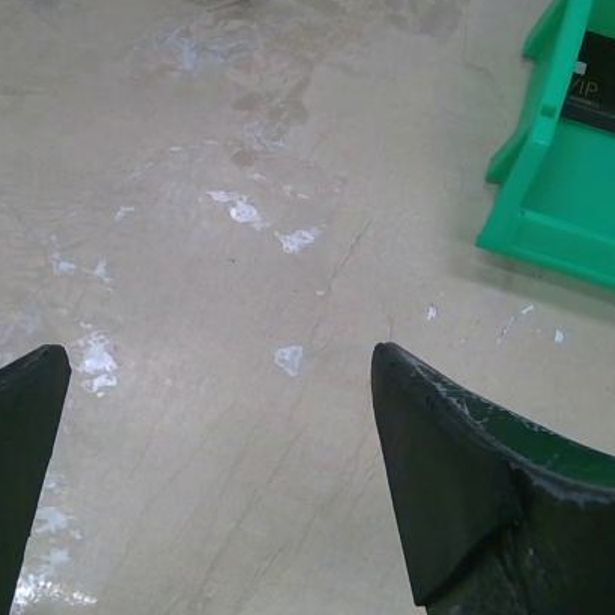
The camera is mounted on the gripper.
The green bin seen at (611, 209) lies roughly 30 centimetres from the fingertips.
